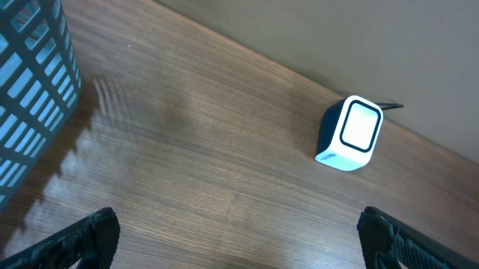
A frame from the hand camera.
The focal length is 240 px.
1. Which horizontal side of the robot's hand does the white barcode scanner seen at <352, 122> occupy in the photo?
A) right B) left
A
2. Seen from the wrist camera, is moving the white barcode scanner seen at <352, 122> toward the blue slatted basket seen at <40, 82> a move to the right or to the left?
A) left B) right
A
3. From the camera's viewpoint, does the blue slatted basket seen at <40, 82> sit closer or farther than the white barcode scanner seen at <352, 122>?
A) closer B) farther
A
